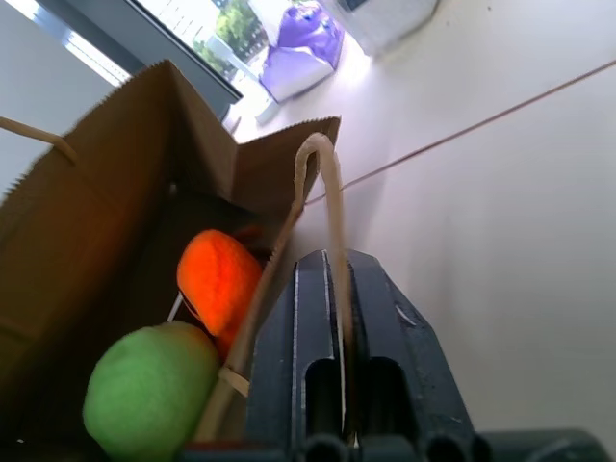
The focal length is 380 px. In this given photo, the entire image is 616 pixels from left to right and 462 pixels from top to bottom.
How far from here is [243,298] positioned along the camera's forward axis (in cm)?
21.6

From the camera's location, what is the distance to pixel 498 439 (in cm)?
4.9

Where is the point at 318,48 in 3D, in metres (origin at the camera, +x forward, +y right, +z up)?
(0.479, 0.018, 0.234)

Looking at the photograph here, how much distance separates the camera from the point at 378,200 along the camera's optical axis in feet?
0.813

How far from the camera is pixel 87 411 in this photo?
17.3cm

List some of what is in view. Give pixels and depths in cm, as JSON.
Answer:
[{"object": "bright orange plush toy", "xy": [221, 282], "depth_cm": 21.7}]

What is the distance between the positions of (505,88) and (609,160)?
0.083m

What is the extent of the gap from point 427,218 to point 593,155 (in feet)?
0.255

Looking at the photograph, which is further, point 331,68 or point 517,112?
point 331,68

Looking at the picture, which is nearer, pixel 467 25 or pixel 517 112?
pixel 517 112

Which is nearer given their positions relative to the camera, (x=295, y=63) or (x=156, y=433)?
(x=156, y=433)

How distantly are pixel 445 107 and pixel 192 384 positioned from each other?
22.2 cm

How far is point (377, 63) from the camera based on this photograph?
1.250ft

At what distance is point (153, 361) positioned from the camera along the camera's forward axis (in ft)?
0.575

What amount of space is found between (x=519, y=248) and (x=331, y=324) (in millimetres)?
128

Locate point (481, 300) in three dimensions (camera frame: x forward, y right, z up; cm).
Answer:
(16.1, 7.6, -2.9)

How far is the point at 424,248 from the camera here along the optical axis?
0.199m

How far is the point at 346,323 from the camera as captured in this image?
69mm
